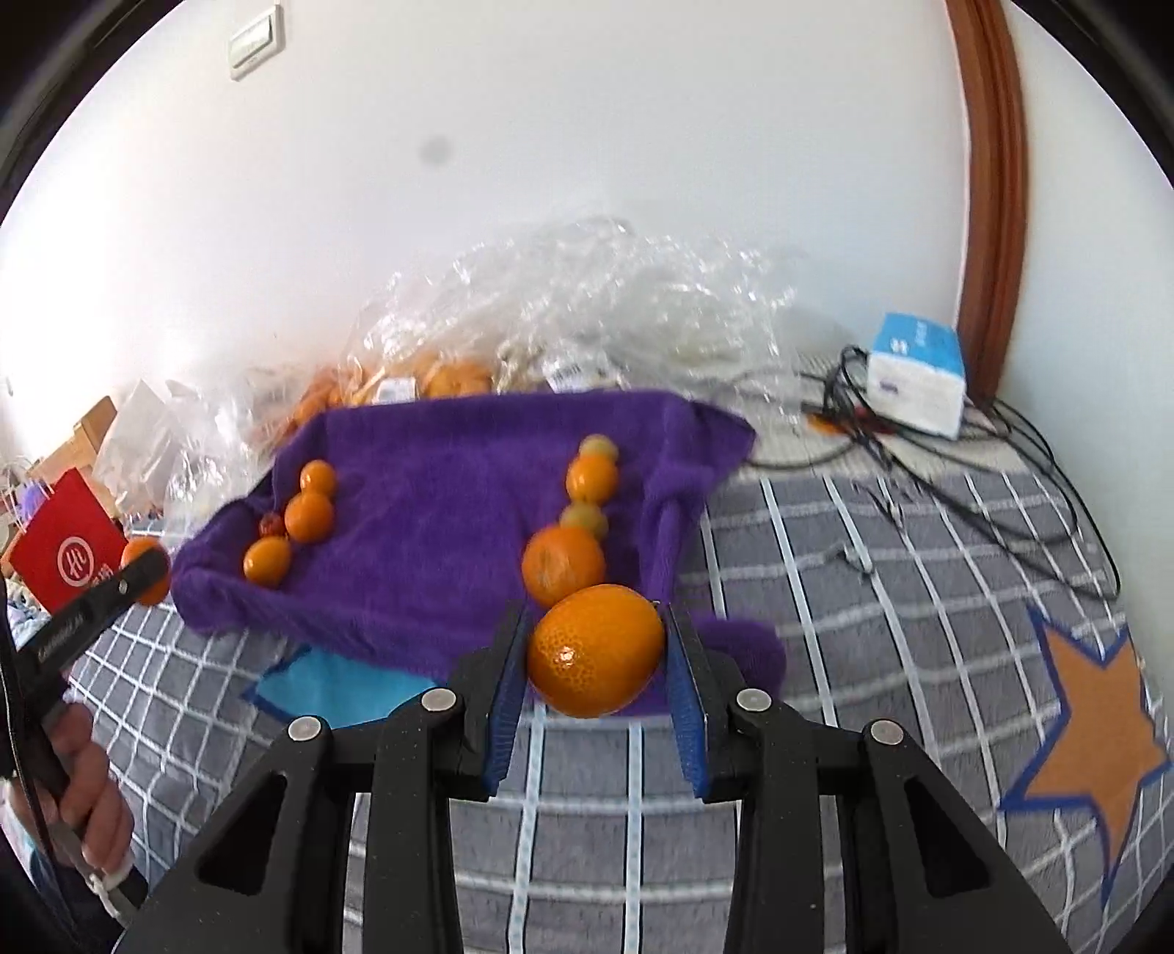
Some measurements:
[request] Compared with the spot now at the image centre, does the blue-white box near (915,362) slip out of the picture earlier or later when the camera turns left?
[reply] Earlier
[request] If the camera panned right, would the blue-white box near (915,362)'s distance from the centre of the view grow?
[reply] No
